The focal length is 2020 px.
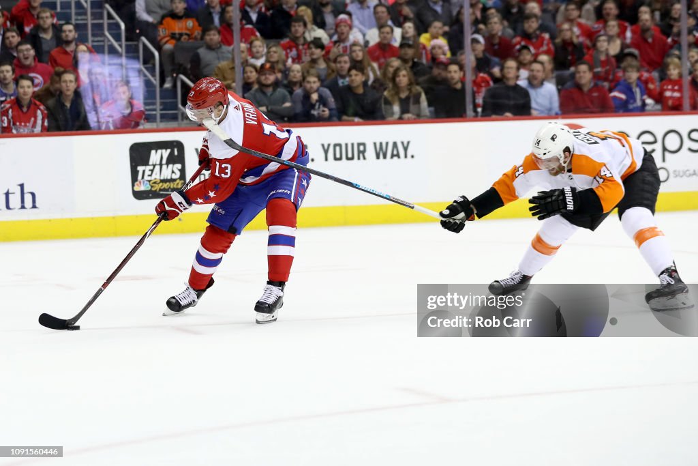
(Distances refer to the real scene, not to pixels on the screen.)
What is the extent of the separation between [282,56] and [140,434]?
1230 cm

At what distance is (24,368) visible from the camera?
7.25m

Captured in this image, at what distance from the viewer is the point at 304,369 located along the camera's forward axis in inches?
275

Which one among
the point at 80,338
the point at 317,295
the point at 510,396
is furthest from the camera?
the point at 317,295

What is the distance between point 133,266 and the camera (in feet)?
43.5

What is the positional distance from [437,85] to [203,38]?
7.98 feet

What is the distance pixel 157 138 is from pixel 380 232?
2.07 m

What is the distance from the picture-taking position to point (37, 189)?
654 inches

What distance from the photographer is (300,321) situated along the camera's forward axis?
9031mm

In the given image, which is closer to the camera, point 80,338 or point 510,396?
point 510,396

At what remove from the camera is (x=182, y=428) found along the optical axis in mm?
5480

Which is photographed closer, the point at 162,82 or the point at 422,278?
the point at 422,278

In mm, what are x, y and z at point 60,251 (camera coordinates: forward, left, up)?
(15187, 2172, -138)

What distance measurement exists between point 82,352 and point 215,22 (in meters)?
9.57

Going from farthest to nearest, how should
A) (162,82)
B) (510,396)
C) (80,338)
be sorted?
(162,82)
(80,338)
(510,396)

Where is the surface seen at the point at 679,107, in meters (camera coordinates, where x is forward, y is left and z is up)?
(19.53, -3.20, 1.21)

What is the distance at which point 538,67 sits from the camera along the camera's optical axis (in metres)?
18.9

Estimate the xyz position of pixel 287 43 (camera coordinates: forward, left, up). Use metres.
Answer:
(17.61, 0.54, 1.65)

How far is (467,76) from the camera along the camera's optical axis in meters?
18.4

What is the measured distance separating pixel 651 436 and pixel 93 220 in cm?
1230

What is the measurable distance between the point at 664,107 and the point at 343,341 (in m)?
12.0

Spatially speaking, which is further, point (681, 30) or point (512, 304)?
point (681, 30)

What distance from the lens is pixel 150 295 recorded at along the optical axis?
35.5 ft
